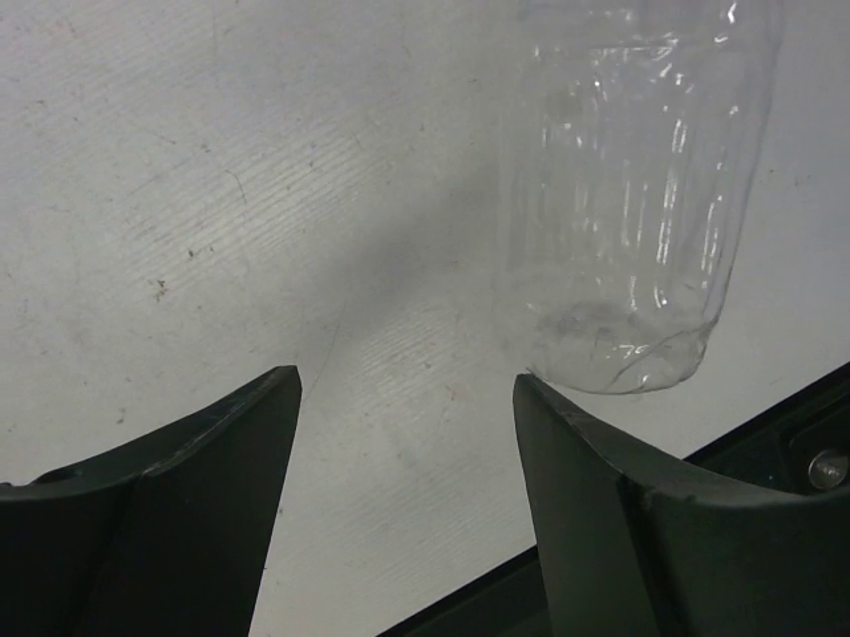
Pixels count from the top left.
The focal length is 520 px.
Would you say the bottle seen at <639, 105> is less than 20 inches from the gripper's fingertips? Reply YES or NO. YES
